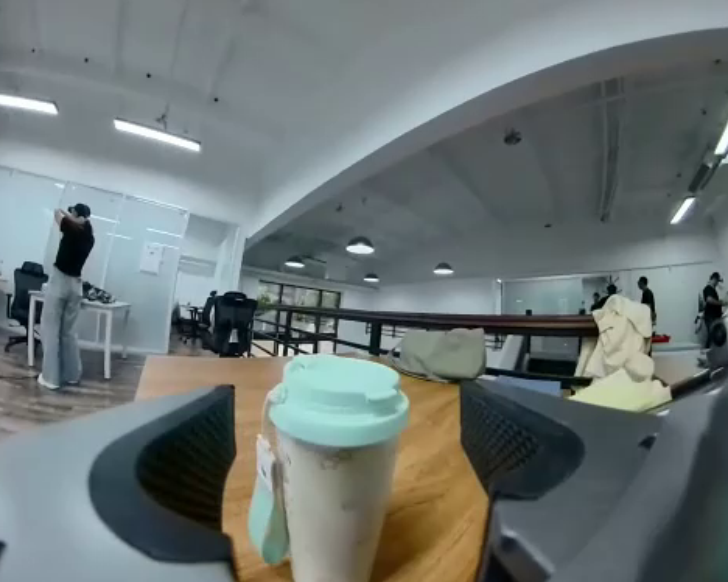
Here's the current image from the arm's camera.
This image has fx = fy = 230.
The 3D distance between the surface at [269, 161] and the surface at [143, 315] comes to 11.1 feet.
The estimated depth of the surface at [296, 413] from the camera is 0.4 feet.
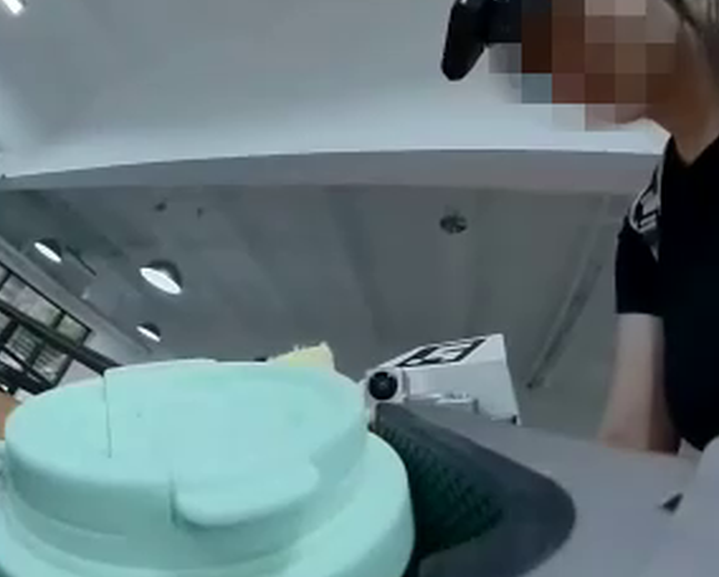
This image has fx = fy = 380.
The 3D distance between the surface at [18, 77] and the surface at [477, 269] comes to 18.5 feet.
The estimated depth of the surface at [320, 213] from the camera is 14.6 feet.
